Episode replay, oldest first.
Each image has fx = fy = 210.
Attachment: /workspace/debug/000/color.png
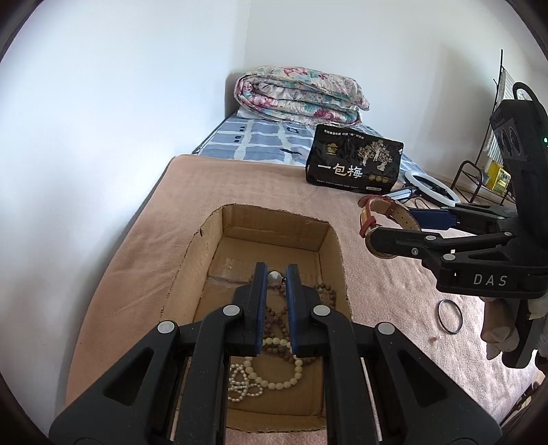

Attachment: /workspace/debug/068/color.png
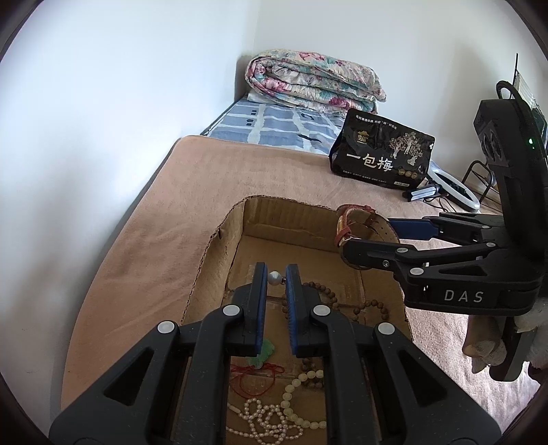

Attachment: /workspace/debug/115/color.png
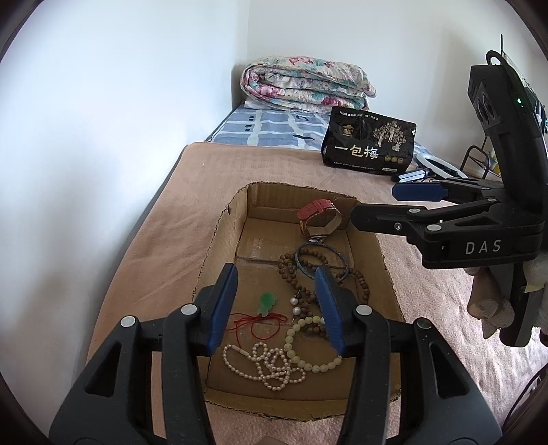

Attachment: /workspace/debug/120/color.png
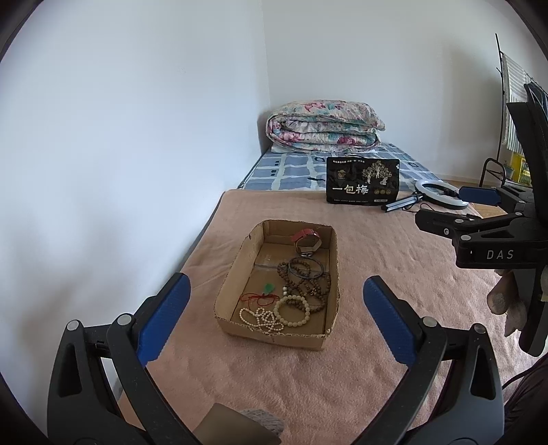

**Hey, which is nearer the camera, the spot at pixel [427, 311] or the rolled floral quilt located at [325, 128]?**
the spot at pixel [427, 311]

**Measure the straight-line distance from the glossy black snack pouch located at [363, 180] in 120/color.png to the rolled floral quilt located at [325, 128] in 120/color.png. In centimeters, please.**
71.3 cm

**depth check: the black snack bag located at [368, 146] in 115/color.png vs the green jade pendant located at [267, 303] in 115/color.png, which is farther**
the black snack bag

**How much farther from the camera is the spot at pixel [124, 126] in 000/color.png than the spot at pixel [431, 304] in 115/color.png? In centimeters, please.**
5.7 cm

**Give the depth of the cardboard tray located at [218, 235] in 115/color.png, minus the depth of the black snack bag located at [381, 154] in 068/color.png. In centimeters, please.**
-17.9 cm

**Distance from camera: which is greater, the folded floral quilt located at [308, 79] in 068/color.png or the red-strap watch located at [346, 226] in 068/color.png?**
the folded floral quilt

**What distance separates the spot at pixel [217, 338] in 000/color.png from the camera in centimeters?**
6.3 cm

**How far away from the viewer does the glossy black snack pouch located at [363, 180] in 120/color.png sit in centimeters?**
59.5 cm

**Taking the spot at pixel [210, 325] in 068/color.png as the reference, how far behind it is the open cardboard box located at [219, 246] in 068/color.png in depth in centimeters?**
12.1 cm

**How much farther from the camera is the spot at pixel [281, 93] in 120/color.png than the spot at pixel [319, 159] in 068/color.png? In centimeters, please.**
101.0 cm

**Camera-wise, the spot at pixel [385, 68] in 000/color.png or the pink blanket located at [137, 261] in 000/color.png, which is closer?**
the pink blanket located at [137, 261] in 000/color.png

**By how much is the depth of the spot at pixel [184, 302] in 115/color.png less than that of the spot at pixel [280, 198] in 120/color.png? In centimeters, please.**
49.0 cm

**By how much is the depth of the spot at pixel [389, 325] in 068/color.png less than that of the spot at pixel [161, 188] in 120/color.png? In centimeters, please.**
32.9 cm

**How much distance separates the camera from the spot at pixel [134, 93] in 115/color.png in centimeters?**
23.9 cm

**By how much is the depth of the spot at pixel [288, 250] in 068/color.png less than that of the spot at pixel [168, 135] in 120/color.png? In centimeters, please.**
14.6 cm

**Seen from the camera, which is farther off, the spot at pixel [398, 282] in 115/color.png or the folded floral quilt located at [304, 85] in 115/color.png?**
the folded floral quilt located at [304, 85] in 115/color.png

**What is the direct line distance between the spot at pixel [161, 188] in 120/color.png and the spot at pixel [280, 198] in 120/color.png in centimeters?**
39.5 cm

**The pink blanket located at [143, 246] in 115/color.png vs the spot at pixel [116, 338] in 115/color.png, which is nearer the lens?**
the spot at pixel [116, 338] in 115/color.png

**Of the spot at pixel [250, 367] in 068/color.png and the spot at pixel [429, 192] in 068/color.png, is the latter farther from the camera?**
yes

